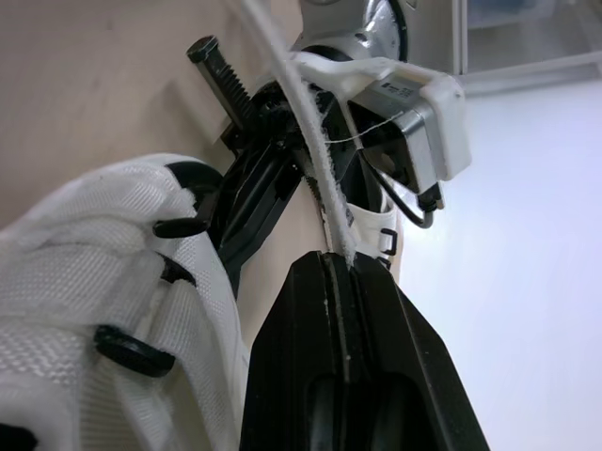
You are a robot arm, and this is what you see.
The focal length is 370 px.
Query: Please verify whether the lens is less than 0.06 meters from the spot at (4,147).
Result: no
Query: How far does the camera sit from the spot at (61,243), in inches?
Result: 3.3 inches
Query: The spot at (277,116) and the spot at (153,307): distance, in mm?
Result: 121 millimeters
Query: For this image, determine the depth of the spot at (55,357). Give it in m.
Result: 0.064 meters
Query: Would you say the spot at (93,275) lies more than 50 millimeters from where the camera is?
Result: yes
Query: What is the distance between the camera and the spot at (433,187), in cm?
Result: 16.2 centimeters
